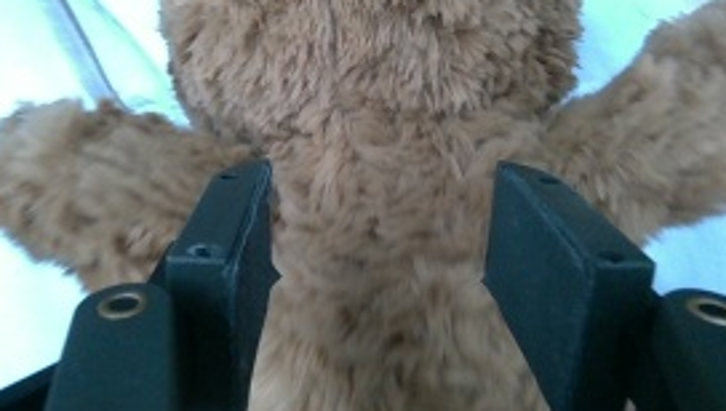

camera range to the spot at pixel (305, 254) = 136 mm
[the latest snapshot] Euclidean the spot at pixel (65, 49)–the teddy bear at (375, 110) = 264 mm
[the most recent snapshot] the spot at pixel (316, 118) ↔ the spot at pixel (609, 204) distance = 72 mm
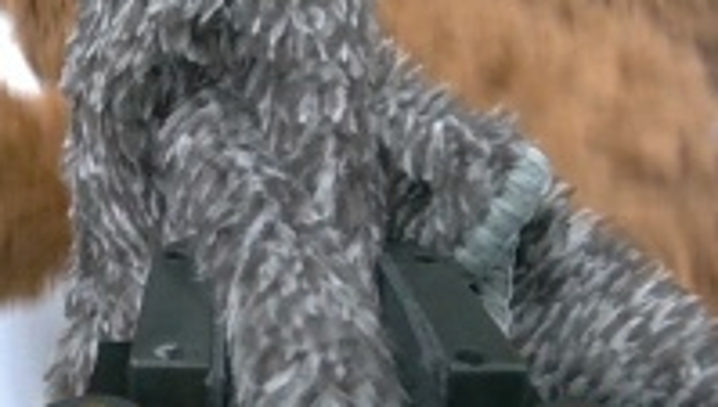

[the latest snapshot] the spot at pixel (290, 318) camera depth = 77 mm
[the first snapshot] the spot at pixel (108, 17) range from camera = 326 mm
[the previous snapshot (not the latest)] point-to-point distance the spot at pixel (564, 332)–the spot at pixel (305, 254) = 70 mm
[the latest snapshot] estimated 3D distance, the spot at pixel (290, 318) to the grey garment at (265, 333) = 3 mm
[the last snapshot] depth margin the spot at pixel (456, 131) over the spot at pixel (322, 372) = 30 mm
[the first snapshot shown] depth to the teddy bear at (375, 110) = 139 mm
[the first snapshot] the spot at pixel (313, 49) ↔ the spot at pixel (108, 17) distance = 247 mm
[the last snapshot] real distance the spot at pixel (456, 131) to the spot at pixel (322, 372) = 42 mm
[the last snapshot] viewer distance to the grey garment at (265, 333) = 77 mm
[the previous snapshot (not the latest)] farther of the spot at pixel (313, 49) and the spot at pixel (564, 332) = the spot at pixel (313, 49)
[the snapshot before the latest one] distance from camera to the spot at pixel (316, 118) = 139 mm
